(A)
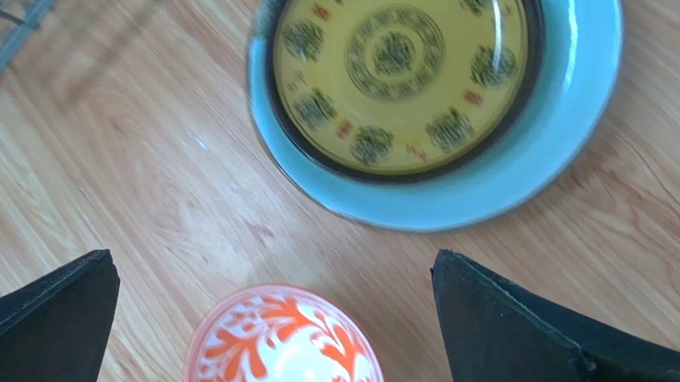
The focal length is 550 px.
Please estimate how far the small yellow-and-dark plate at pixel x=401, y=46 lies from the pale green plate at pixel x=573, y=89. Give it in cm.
9.2 centimetres.
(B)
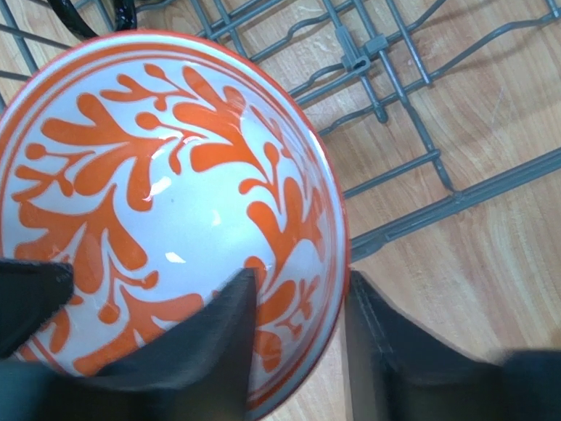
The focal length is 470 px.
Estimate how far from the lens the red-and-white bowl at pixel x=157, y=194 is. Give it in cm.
17.2 centimetres.
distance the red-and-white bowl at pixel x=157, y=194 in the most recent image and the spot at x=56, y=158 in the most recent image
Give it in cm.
3.5 centimetres.
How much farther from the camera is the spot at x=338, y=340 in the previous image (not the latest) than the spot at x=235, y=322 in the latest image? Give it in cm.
22.3 centimetres.
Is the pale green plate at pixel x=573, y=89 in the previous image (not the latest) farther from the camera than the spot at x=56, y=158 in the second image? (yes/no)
Yes.
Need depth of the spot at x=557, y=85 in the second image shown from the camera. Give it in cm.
24.5 centimetres.
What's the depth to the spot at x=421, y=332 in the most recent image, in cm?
9.1 centimetres.
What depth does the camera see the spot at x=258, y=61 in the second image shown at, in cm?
28.6 centimetres.
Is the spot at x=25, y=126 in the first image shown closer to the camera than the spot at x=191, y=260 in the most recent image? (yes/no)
No.
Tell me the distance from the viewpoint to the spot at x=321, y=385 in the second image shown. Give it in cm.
30.2 centimetres.
